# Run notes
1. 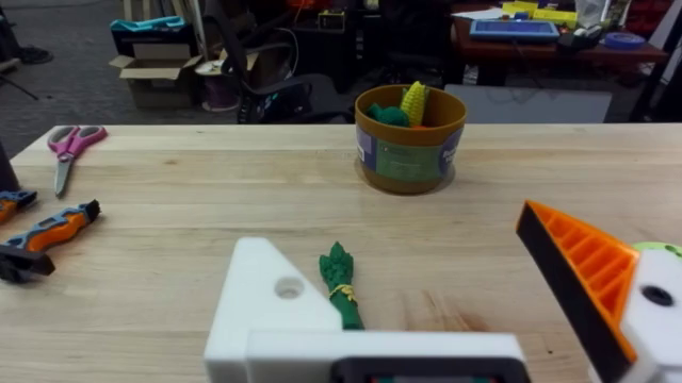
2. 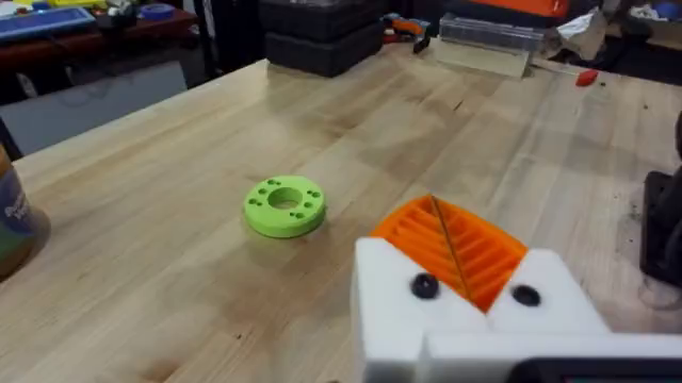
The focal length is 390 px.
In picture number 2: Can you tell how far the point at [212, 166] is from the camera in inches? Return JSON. {"value_in": 20.0}
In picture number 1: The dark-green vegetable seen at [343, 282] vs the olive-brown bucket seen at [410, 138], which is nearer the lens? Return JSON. {"value": "dark-green vegetable"}
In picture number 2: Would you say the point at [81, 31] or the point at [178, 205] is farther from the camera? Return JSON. {"value": "point at [81, 31]"}
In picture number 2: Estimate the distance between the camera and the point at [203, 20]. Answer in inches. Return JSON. {"value_in": 97.8}
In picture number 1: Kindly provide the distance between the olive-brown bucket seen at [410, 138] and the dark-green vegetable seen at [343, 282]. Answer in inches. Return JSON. {"value_in": 7.2}
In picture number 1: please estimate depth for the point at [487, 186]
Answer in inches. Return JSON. {"value_in": 20.2}
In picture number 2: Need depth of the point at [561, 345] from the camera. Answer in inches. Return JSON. {"value_in": 3.9}
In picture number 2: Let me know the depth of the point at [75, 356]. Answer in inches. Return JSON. {"value_in": 11.8}
